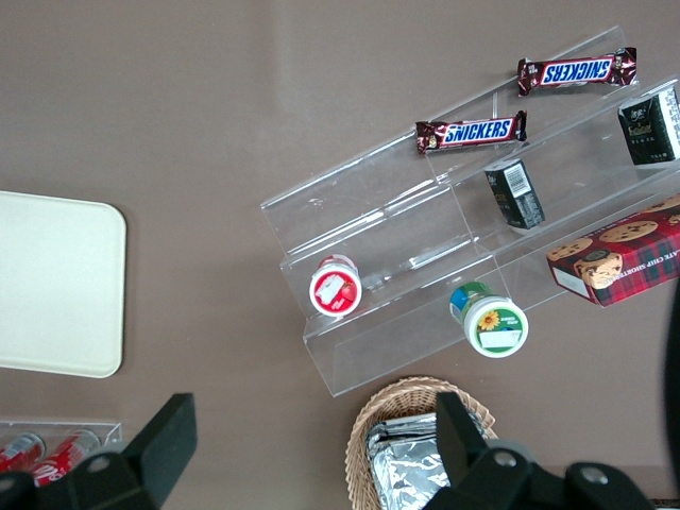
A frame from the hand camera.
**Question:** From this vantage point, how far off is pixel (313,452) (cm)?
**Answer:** 62.8 centimetres.

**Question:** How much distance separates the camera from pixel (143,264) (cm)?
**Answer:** It's 58.7 centimetres away.

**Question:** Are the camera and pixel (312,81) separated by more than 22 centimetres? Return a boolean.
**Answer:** True

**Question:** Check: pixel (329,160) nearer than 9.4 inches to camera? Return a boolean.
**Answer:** False

